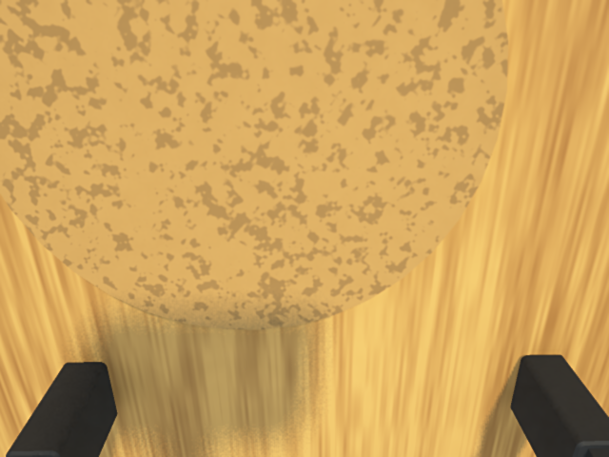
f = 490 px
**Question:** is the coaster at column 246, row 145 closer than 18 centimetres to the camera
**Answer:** Yes.

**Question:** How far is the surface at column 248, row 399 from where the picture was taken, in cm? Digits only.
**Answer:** 11.9

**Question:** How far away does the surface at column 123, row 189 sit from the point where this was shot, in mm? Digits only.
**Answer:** 91

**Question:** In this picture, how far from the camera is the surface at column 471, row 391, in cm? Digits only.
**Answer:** 11.8

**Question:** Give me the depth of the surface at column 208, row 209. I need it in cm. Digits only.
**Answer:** 9.3

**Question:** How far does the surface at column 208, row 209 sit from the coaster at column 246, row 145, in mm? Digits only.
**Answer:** 15

